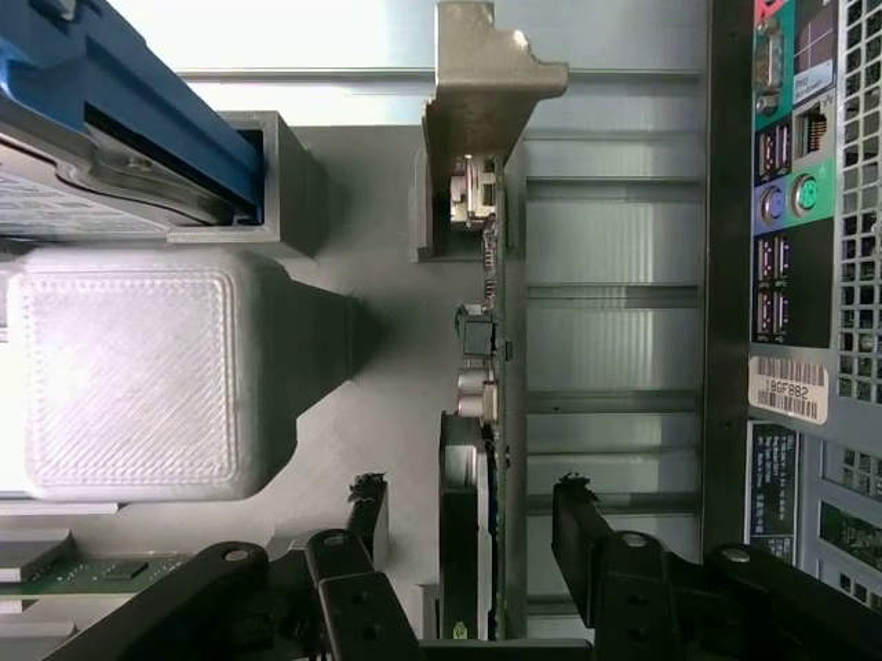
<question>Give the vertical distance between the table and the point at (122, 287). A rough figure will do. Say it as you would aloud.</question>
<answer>six inches</answer>
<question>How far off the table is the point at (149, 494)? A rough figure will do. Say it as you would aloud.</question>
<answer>six inches</answer>
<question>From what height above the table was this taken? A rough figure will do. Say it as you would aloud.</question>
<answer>eight inches</answer>
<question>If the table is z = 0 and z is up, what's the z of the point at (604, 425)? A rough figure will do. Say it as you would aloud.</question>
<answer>zero inches</answer>
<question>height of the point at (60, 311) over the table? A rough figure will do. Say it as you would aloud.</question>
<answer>six inches</answer>
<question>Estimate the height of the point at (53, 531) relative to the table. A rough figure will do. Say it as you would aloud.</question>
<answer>zero inches</answer>
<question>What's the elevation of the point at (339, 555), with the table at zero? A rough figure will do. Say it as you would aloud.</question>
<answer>four inches</answer>
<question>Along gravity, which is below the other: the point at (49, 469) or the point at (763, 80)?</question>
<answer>the point at (763, 80)</answer>
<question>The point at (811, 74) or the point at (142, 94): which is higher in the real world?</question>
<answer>the point at (142, 94)</answer>
